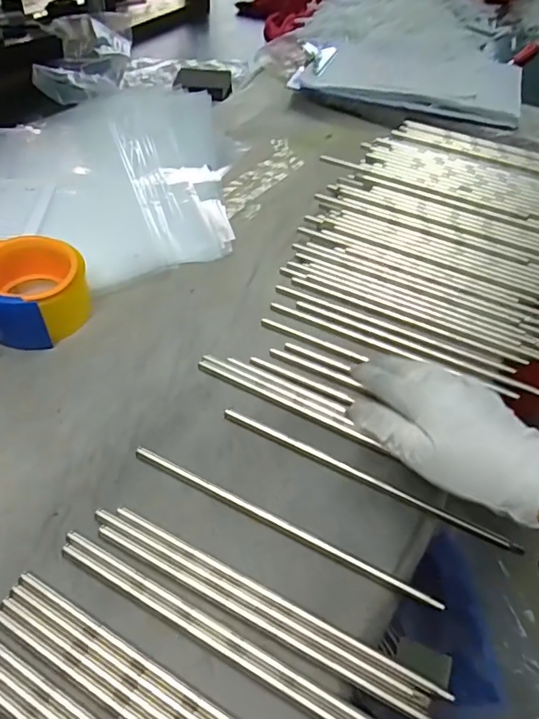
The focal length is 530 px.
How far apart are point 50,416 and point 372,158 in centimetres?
44.4

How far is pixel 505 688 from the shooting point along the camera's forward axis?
86.3cm

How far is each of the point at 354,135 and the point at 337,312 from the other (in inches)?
13.92

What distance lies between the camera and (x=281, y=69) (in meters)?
0.86

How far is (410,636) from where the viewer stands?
99.8cm

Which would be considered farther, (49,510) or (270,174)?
(270,174)

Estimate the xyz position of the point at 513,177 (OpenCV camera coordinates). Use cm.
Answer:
(27.0, -20.1, 58.2)

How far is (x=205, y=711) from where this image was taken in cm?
28.0

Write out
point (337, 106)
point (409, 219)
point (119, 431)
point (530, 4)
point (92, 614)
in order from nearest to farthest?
point (92, 614)
point (119, 431)
point (409, 219)
point (337, 106)
point (530, 4)

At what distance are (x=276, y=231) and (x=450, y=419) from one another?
319 millimetres

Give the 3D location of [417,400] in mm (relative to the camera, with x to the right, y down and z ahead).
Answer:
(95, 26, 338)

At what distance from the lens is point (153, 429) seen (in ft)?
1.32

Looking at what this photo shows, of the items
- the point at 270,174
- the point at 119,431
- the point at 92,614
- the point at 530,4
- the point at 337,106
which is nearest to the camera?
the point at 92,614

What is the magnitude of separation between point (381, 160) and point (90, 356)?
386mm

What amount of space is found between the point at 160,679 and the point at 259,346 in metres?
0.26

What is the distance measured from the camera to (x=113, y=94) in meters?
0.74

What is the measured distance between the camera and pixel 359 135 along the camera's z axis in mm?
725

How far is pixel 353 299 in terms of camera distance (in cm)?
50.5

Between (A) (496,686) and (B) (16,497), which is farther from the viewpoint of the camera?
(A) (496,686)

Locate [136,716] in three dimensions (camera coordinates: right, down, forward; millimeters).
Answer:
(-70, 187, 277)

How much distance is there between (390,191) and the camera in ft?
1.86

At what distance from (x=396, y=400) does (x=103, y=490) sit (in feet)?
0.69

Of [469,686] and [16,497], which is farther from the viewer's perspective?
[469,686]
